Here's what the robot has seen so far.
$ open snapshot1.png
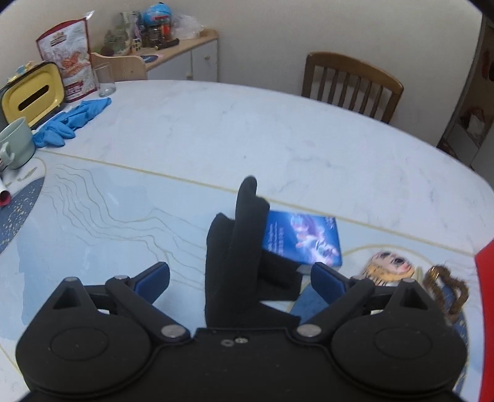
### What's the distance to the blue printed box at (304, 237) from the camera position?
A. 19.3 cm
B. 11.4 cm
A

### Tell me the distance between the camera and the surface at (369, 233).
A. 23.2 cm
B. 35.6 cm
A

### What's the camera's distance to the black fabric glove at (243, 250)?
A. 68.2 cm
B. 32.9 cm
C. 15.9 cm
C

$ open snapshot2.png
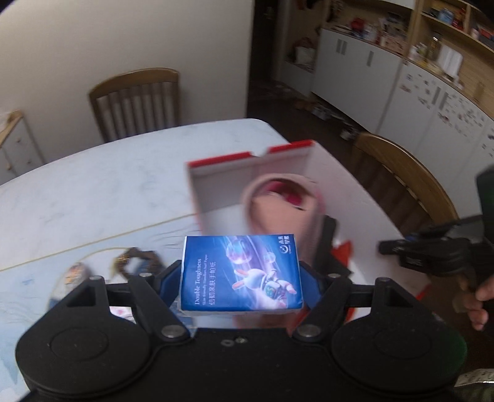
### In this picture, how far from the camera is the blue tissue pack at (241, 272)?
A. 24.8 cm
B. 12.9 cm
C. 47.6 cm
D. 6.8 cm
B

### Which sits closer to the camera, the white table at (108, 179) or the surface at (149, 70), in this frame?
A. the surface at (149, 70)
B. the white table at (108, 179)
B

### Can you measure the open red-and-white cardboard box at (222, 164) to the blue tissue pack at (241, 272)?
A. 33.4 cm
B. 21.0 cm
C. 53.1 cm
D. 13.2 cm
B

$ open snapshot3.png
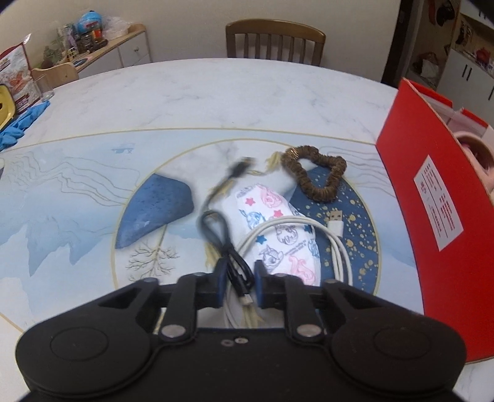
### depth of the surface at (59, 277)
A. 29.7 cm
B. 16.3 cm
B

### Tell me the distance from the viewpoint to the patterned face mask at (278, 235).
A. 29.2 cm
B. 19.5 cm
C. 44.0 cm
B

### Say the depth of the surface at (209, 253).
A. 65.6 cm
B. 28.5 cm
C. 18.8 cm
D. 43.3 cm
C

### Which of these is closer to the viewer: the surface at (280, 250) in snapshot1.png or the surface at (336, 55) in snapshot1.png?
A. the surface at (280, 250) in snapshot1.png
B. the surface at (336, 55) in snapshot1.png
A

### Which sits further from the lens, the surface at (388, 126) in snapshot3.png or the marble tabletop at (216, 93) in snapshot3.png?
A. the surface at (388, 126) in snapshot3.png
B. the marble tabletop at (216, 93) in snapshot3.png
B

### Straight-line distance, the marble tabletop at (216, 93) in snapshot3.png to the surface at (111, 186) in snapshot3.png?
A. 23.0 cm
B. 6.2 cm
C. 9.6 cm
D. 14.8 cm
A

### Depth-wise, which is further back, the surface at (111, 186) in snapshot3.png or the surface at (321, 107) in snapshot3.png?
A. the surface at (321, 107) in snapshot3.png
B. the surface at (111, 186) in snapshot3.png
A

